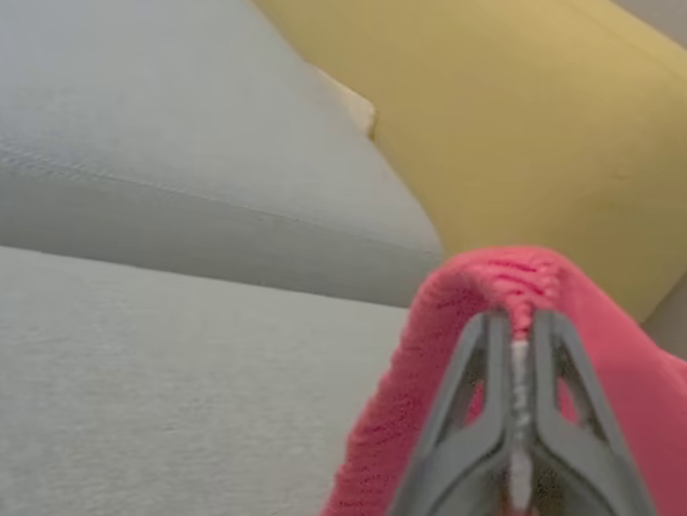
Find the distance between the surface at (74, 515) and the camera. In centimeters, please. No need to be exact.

28 cm

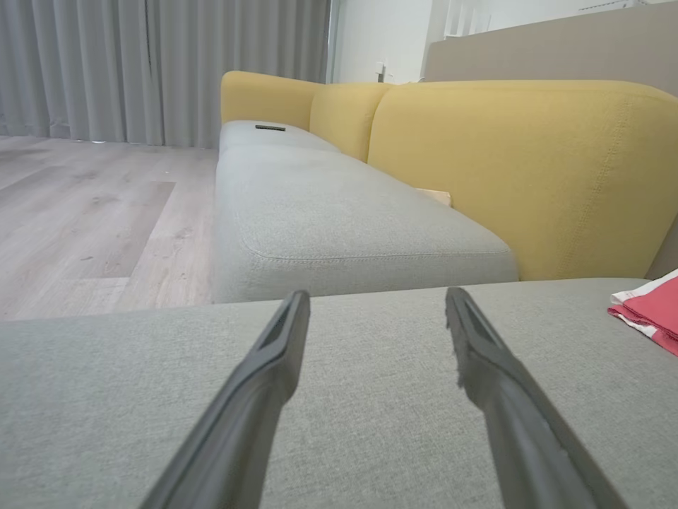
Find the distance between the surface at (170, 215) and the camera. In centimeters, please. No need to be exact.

161 cm

